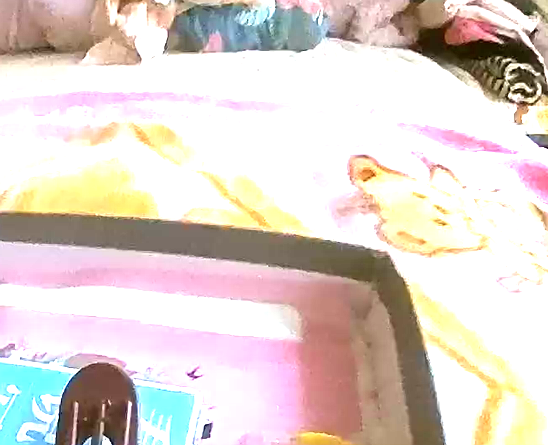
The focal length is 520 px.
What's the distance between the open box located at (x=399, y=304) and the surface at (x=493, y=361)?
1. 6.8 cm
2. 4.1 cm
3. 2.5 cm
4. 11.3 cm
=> 1
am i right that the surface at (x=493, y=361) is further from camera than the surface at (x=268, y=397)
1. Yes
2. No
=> 1
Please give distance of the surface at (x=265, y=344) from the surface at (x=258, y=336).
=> 0.5 cm.
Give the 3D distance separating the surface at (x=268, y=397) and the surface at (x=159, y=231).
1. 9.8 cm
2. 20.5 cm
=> 1
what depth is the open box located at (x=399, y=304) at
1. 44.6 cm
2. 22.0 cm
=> 2
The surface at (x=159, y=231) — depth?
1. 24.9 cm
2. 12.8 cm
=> 1
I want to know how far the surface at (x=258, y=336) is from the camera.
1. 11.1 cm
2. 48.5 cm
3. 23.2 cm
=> 3
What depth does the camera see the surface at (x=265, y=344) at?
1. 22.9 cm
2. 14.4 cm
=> 1
